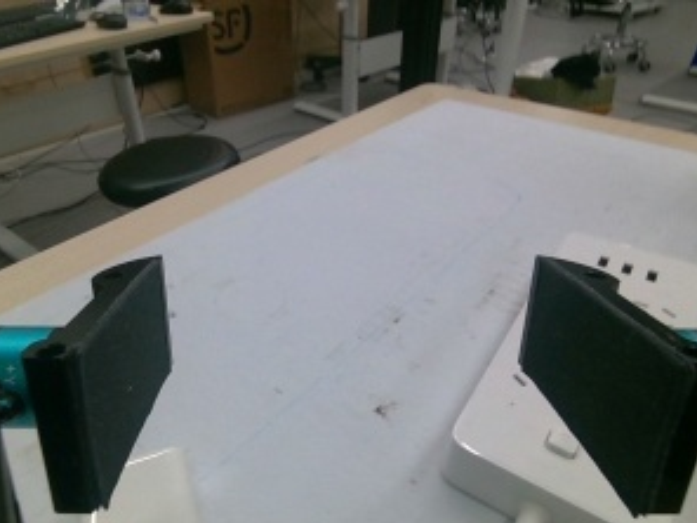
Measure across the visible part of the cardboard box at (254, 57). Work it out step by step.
True span ≈ 58.5 cm
Edge pixels: (184, 57), (293, 57)
Span in pixels = 293 − 184 = 109 px
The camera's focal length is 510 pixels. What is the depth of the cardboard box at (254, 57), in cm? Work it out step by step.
Distance from the camera = focal length × true span ÷ span in pixels = 510 × 58.5 ÷ 109 = 273.7 cm
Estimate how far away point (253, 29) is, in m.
2.551
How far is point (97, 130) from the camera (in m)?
2.473
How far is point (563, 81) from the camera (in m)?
2.045
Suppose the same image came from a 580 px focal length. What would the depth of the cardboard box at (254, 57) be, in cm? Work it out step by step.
Distance from the camera = focal length × true span ÷ span in pixels = 580 × 58.5 ÷ 109 = 311.3 cm
